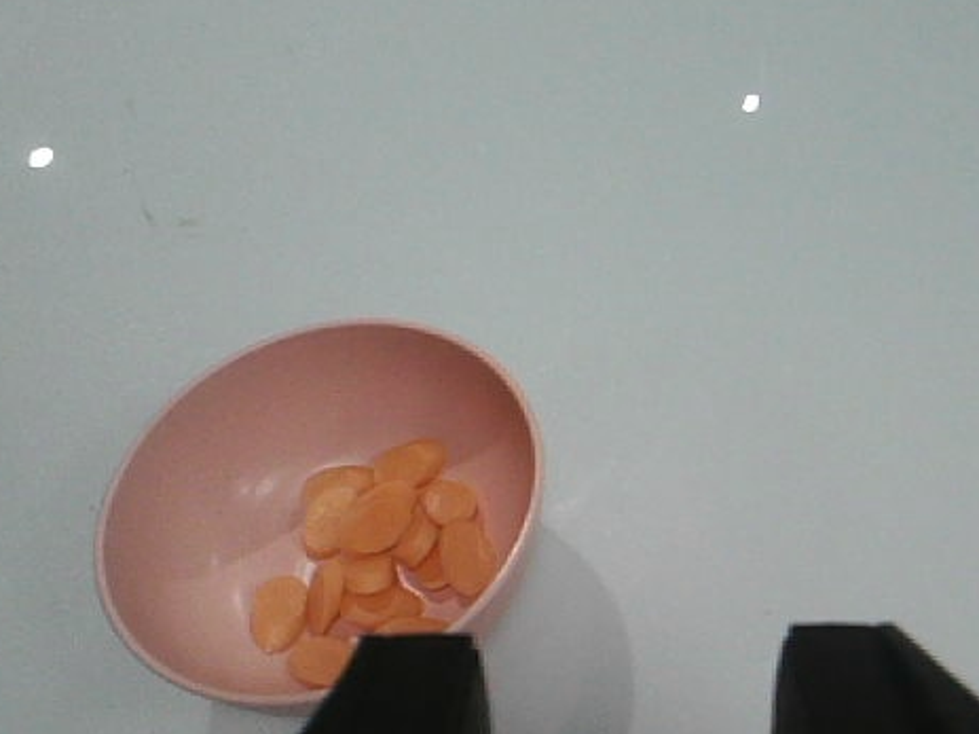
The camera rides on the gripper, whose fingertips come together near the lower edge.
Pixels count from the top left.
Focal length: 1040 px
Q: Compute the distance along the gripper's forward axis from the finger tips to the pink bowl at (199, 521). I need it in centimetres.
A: 20.0
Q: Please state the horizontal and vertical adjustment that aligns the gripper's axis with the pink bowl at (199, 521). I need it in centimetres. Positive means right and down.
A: -13.3, 7.5
